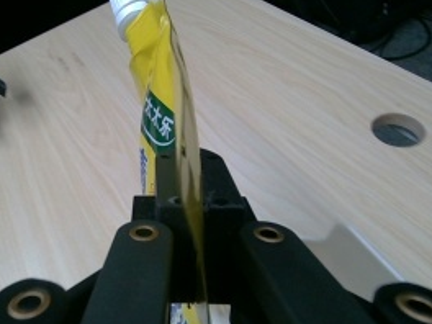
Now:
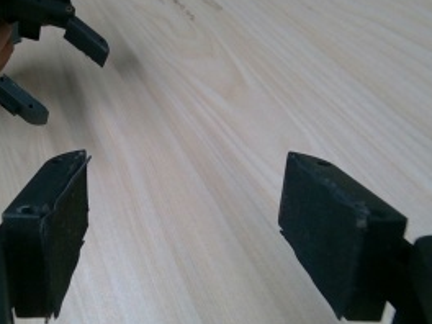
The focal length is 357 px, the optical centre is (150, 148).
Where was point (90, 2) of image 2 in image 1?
[10, 59]
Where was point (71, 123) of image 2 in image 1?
out of view
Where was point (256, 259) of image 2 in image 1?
[73, 180]
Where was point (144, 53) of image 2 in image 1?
[38, 89]
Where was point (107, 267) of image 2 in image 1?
[4, 194]
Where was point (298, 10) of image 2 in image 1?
[120, 66]
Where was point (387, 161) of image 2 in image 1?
[137, 134]
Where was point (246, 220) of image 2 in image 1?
[72, 165]
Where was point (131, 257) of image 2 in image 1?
[16, 188]
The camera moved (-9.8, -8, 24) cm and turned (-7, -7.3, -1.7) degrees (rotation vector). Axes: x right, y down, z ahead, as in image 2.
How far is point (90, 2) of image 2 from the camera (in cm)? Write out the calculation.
Same point in image 1: (10, 59)
Lens distortion: small
Corrected for the turn = (10, 59) rotated by (7, 7.3, 1.7) degrees = (59, 12)
Parallax in x = 59 − 90 = -31 px
Pixels from centre = 59 − 150 = -91 px
Depth = (focal length × move right − pixels from centre × move ahead) / parallax = (357 × (-9.8) − (-91) × 24) / (-31) = (-3498.6 − (-2184)) / (-31) = -1314.6 / (-31) = 42.4 cm
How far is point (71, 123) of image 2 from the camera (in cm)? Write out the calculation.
Same point in image 1: out of view, so can't triangulate
Depth ≈ 31.7 cm
